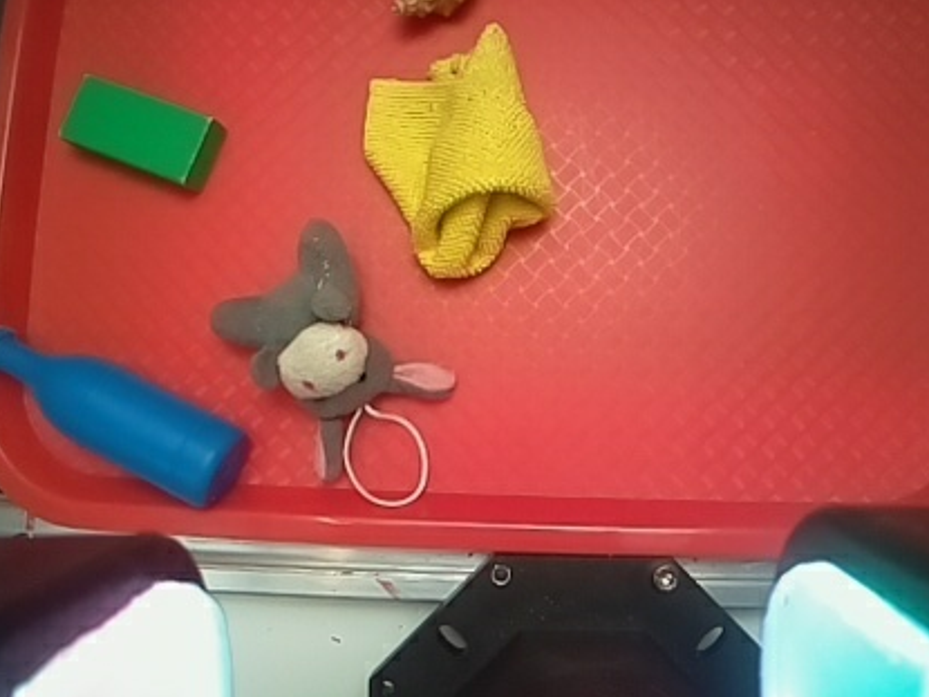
A gripper closing on the green block at 122,124 needs an opening of about 28 millimetres.
Relative to the camera, the green block at 122,124 sits at a depth of 290 millimetres.
